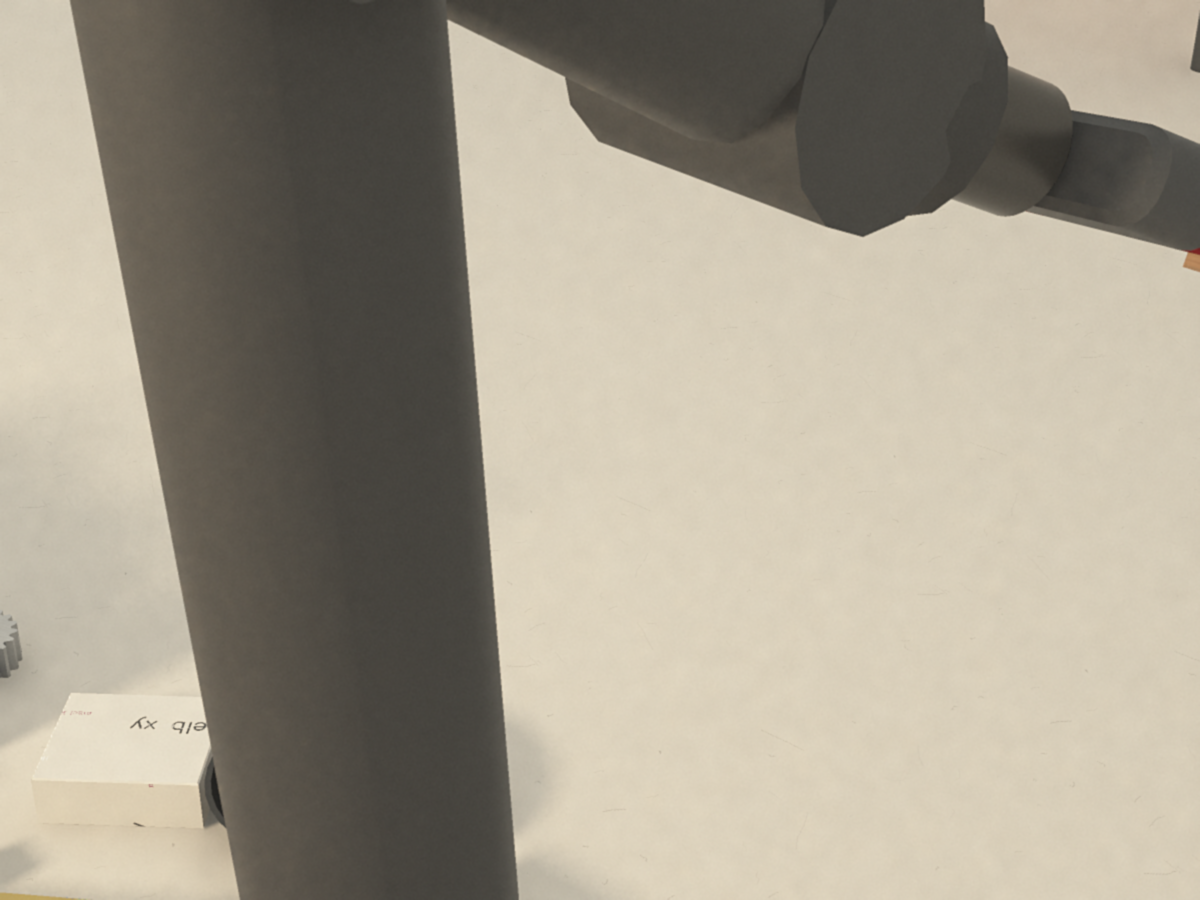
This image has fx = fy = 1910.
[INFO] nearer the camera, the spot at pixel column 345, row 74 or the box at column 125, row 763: The spot at pixel column 345, row 74
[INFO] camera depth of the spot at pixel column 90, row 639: 1066 mm
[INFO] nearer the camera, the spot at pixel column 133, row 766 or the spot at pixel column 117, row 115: The spot at pixel column 117, row 115
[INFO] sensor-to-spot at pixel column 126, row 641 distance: 1064 mm
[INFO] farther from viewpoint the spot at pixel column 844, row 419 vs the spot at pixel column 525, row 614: The spot at pixel column 844, row 419
